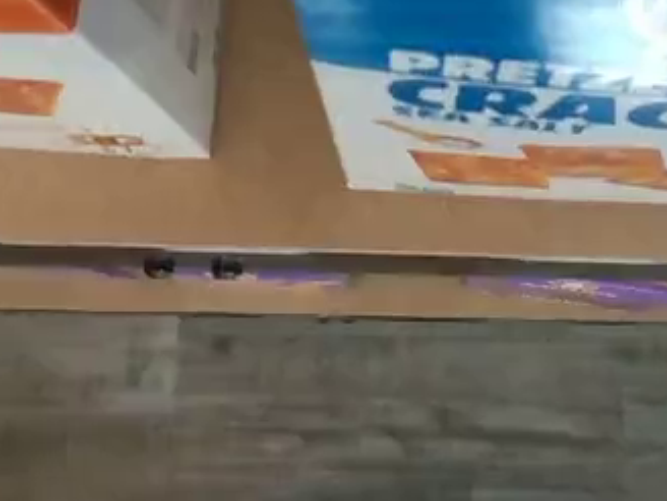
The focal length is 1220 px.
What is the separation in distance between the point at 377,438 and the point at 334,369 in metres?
0.07

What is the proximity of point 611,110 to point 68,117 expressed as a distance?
4.83 inches

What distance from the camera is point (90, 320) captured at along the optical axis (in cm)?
104.3

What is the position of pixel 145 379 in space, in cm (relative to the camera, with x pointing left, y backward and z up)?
(15.5, -103.7, -10.6)

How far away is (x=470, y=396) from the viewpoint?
1.02m

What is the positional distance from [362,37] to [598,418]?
0.88 metres

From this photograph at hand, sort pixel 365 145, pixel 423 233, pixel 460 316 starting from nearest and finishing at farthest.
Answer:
pixel 365 145, pixel 423 233, pixel 460 316

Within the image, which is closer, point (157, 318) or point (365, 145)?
point (365, 145)

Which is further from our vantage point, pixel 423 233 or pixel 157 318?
pixel 157 318

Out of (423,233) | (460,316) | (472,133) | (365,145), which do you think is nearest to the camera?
(472,133)

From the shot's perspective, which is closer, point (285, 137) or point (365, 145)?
point (365, 145)

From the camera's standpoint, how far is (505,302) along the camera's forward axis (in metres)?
0.97

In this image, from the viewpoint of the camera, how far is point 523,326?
1020mm

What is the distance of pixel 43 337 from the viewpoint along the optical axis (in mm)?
1045

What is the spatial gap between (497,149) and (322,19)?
0.09 metres

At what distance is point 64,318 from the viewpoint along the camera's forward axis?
1045mm

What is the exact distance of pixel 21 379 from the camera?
1043 millimetres

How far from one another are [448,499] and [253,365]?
0.639ft

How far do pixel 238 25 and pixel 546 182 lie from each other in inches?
3.79

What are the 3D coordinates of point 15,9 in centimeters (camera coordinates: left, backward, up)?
(4.6, -17.9, 3.5)

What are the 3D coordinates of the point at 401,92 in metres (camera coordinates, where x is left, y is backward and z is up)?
(-0.011, -0.200, 0.026)

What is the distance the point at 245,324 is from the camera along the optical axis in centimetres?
103.6

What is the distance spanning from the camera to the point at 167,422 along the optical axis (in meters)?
1.03
